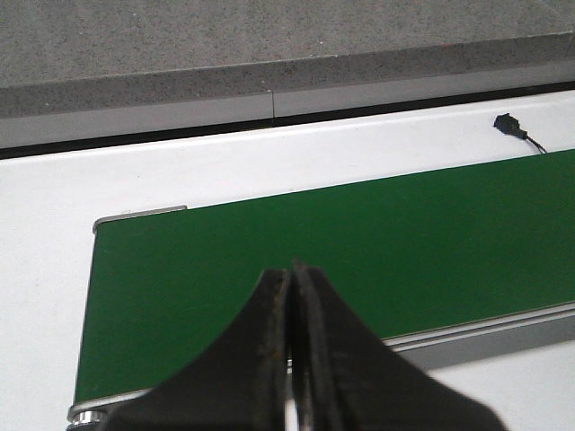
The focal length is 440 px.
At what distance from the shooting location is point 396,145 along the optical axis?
0.548 meters

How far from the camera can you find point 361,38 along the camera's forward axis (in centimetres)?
53.7

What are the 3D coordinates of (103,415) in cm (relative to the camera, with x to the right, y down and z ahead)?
(-11.4, 13.6, 27.6)

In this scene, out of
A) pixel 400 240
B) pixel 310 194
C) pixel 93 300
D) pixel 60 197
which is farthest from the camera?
pixel 60 197

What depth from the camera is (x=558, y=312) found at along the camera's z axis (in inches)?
12.56

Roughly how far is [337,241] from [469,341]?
0.123m

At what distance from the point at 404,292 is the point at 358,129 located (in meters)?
0.289

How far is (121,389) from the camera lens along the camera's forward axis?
0.283m

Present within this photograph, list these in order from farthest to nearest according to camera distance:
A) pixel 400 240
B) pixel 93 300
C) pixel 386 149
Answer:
1. pixel 386 149
2. pixel 400 240
3. pixel 93 300

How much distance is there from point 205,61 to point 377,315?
0.345m

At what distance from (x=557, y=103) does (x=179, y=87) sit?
19.57 inches

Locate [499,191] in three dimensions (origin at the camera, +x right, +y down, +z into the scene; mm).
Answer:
(189, -3, 396)

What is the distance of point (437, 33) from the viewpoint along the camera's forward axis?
540 millimetres

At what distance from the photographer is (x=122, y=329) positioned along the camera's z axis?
0.312m

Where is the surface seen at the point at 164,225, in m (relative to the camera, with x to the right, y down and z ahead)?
(-0.105, 0.026, 0.376)

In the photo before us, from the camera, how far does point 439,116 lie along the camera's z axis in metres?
0.586

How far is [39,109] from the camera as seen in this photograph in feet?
1.652

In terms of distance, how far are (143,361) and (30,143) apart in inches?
14.67

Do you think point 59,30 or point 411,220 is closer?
point 411,220

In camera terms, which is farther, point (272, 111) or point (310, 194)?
point (272, 111)

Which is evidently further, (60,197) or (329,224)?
(60,197)

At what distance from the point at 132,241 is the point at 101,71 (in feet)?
0.757

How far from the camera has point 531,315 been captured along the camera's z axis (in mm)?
316
